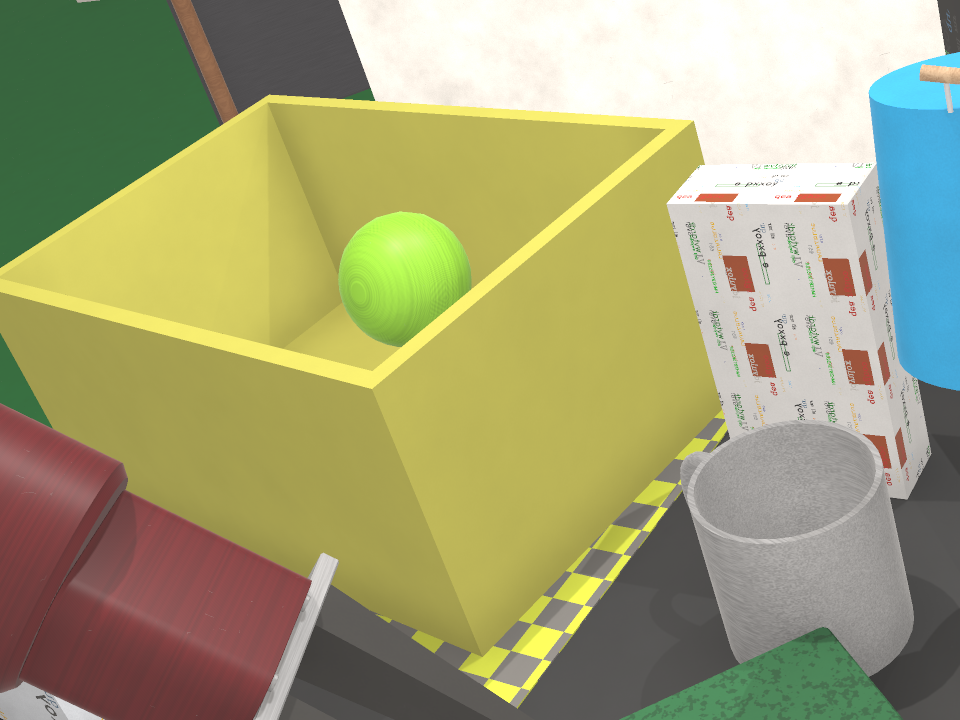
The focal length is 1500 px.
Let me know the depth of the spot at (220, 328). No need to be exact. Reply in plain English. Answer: I'd say 42 inches.
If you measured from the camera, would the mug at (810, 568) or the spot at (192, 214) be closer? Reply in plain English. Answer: The mug at (810, 568) is closer to the camera.
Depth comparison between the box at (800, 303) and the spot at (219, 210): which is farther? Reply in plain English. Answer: The spot at (219, 210) is the farther one.
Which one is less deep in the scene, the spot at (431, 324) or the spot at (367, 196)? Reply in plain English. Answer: The spot at (431, 324) is nearer.
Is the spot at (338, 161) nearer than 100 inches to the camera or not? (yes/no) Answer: Yes
